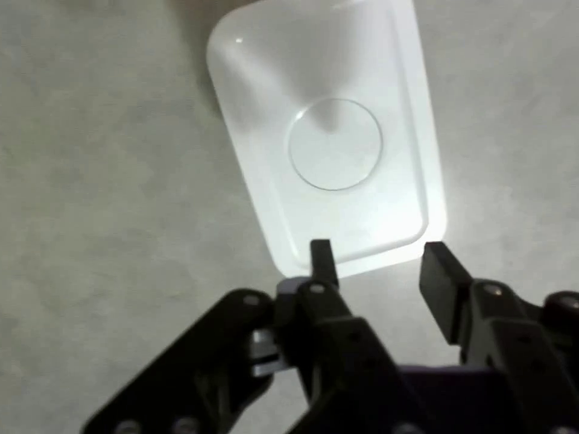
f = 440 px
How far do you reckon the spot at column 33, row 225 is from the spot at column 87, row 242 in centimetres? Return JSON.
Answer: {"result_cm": 5}
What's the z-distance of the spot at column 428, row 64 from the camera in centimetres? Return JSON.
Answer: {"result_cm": 38}
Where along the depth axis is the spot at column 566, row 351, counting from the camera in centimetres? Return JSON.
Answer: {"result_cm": 11}
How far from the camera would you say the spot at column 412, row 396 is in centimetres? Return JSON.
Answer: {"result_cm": 8}
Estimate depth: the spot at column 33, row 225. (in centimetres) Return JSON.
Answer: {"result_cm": 44}
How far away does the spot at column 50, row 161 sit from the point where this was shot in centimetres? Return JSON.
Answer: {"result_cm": 42}
